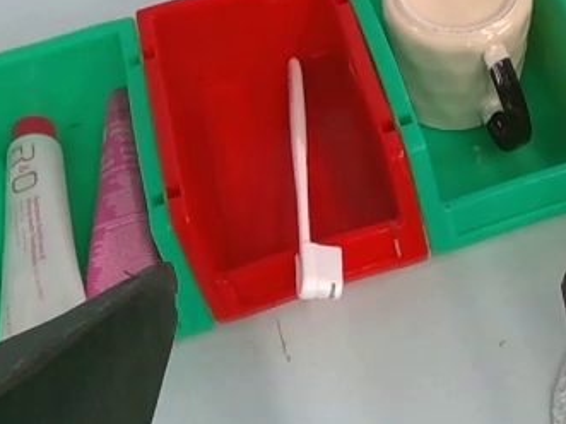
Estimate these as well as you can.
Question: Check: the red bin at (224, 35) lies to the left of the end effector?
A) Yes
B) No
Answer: A) Yes

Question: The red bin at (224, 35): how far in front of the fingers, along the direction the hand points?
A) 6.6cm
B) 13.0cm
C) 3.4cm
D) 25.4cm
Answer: D) 25.4cm

